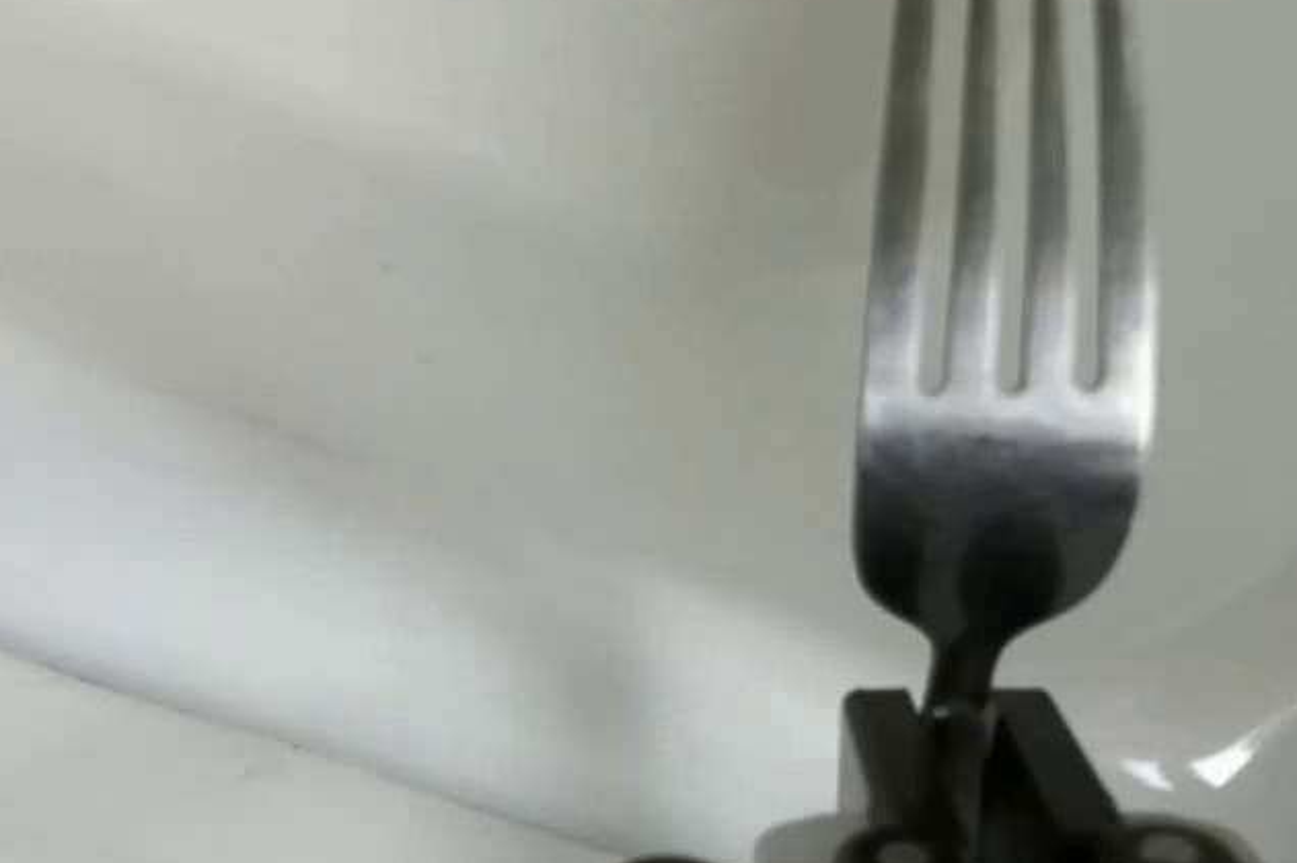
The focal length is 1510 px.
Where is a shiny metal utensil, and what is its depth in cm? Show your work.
Pixel: (1006, 448)
Edge pixels: (869, 281), (1152, 296)
Apparent size = sqrt((1152 - 869)^2 + (296 - 281)^2) = 283 px
Actual size ≈ 2.5 cm
Depth = focal length * actual size / apparent size = 1510 * 2.5 / 283 = 13.3 cm
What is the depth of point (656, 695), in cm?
22.8
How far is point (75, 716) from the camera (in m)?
0.232
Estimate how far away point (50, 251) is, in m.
0.206
